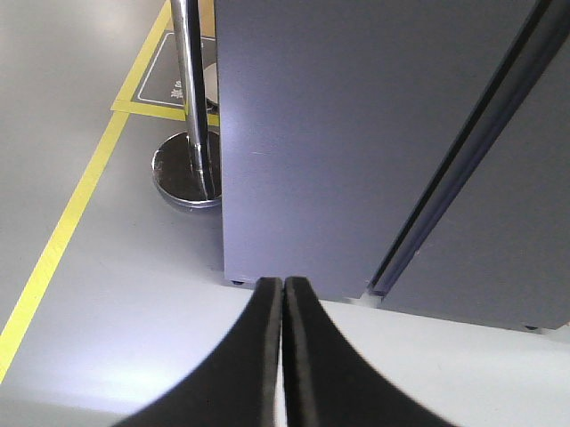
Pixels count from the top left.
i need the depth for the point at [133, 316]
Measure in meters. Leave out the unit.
1.138
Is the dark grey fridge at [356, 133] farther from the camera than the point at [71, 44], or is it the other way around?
point at [71, 44]
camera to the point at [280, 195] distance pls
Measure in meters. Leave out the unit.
0.843
